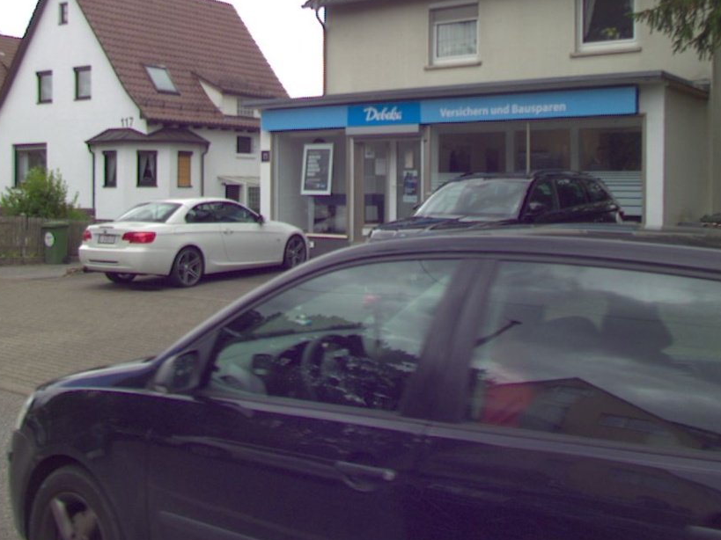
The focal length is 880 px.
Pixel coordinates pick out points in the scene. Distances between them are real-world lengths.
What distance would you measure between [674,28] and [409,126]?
15.6ft

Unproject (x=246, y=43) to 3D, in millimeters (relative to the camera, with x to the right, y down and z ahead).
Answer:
(-4847, -9352, 36377)

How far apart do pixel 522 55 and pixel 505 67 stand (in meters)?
0.40

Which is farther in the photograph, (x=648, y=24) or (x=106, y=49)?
(x=106, y=49)

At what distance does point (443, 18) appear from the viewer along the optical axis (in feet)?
60.9

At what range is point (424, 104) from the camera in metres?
15.8

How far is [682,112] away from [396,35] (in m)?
6.83

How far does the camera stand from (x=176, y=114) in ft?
95.3

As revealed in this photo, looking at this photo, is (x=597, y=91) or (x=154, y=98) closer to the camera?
(x=597, y=91)

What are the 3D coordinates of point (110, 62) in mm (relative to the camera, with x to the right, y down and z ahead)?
(-8358, -6727, 28413)

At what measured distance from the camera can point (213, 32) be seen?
114 feet

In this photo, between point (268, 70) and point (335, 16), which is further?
point (268, 70)

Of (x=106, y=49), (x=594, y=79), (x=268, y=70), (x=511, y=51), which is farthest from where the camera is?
(x=268, y=70)

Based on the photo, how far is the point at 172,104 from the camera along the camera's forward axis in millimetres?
29381

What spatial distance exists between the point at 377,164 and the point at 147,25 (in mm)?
17707

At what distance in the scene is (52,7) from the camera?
30125mm

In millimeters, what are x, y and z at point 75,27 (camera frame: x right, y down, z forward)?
(-10003, -8261, 29594)

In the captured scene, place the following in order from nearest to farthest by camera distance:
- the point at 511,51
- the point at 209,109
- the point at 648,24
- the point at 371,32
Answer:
the point at 648,24 < the point at 511,51 < the point at 371,32 < the point at 209,109

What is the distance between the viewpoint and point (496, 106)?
15.1m

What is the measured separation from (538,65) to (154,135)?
49.4 feet

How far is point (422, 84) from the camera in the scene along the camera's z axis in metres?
18.8

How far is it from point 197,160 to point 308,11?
434 inches

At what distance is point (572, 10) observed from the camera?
1689 cm
